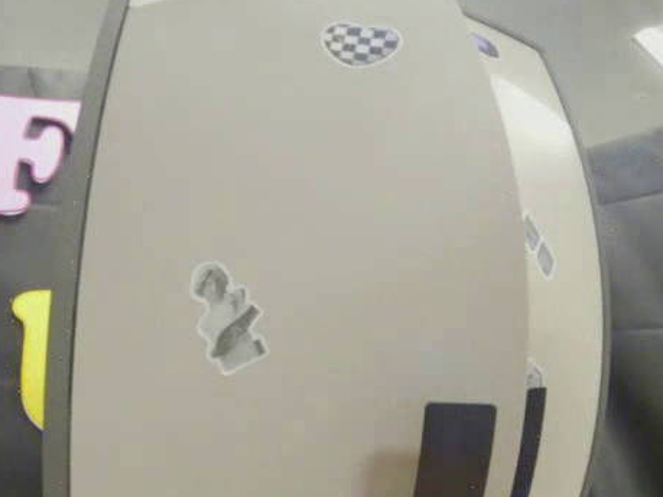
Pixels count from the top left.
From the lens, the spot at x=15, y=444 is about 68 cm away.
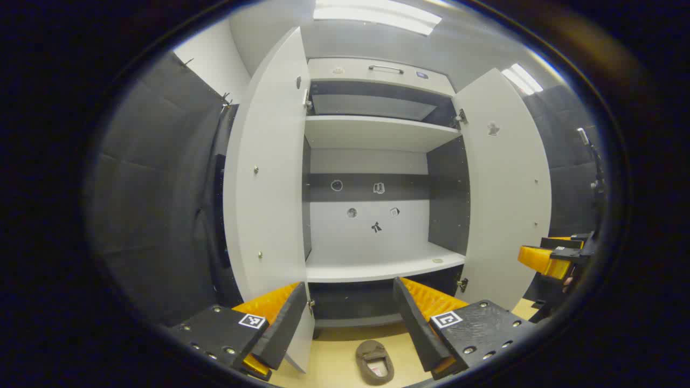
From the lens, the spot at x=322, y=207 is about 63 cm away.
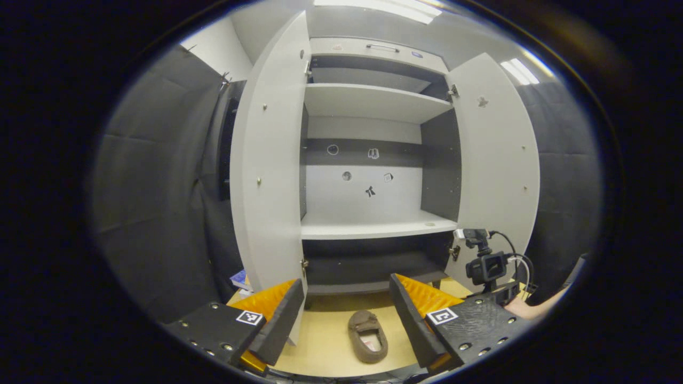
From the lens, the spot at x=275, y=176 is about 22 cm away.
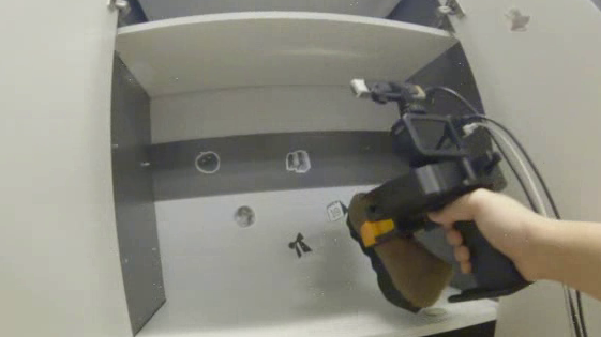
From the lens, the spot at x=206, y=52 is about 47 cm away.
